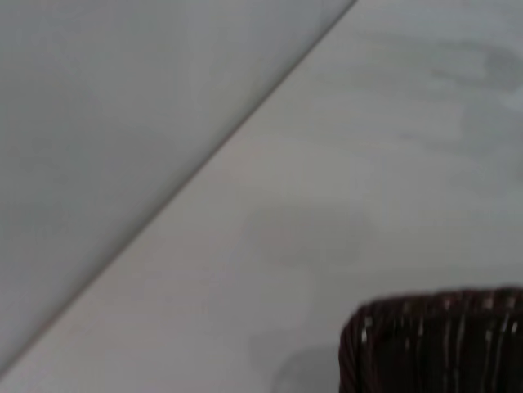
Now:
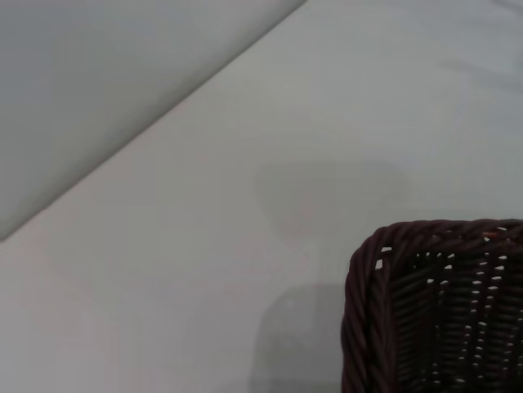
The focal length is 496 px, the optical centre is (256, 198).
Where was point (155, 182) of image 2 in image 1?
[159, 278]
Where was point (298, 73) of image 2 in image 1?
[273, 159]
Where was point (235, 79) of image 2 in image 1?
[218, 172]
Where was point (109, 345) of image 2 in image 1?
out of view
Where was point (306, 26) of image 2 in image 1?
[274, 115]
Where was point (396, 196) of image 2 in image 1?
[372, 264]
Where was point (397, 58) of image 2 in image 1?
[357, 136]
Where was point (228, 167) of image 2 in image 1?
[222, 256]
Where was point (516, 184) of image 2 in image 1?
[473, 241]
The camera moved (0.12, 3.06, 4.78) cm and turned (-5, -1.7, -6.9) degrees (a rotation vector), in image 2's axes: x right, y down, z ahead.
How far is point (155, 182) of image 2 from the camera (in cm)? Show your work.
Same point in image 1: (159, 278)
Lens distortion: small
Corrected for the turn = (159, 278) rotated by (5, 1.7, 6.9) degrees = (169, 223)
Shift in y = 223 - 182 = 41 px
Pixels from centre = 223 - 198 = 25 px
Depth = (focal length * move down - pixels from centre * move ahead) / shift = (496 * 3.06 - 25 * 4.78) / 41 = (1517.76 - 119.5) / 41 = 1398.26 / 41 = 34.1 cm
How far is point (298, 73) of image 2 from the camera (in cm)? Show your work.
Same point in image 1: (273, 159)
Lens distortion: small
Corrected for the turn = (273, 159) rotated by (5, 1.7, 6.9) degrees = (295, 118)
Shift in y = 118 - 73 = 45 px
Pixels from centre = 118 - 198 = -80 px
Depth = (focal length * move down - pixels from centre * move ahead) / shift = (496 * 3.06 - (-80) * 4.78) / 45 = (1517.76 - (-382.4)) / 45 = 1900.16 / 45 = 42.2 cm
